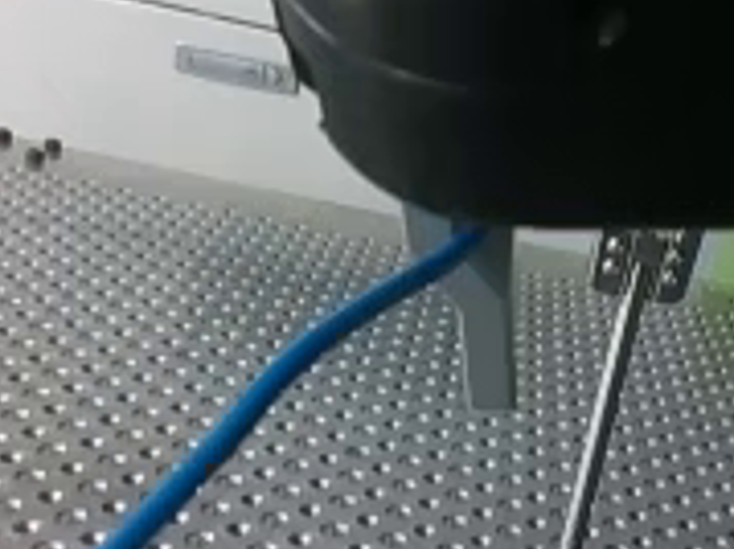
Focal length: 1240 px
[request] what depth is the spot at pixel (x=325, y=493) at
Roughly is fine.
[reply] 45 cm
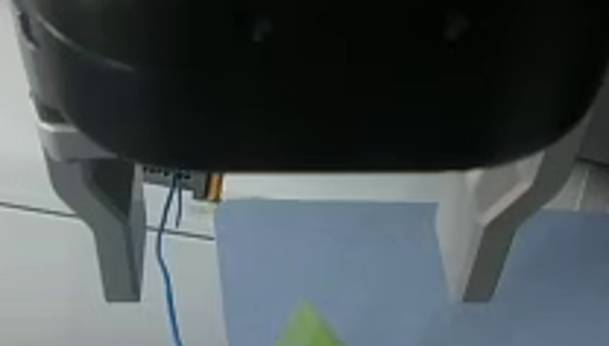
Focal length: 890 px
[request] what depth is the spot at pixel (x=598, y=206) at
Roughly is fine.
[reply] 141 cm
